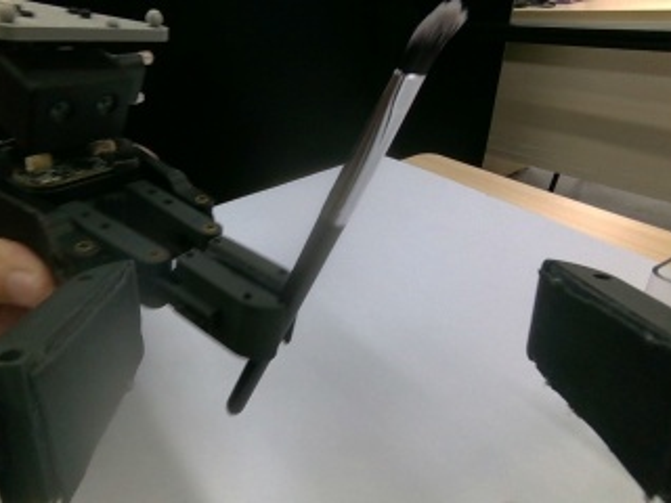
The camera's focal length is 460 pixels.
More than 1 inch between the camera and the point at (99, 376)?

Yes.

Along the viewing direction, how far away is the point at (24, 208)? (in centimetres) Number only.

14.3

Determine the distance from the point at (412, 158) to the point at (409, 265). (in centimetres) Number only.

32.6

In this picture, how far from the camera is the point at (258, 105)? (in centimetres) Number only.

88.1

